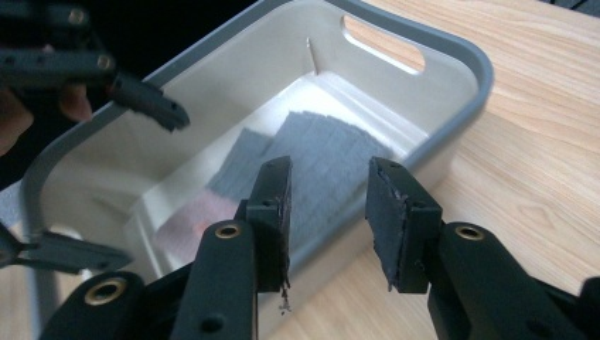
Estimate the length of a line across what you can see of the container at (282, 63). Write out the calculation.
Physical size ≈ 29.1 cm
Opposite edges: (23, 202), (478, 49)
Size in pixels = √((478 − 23)² + (202 − 49)²) = 480 px
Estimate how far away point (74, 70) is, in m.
0.141
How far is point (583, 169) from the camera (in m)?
0.205
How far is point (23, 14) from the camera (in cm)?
14.2
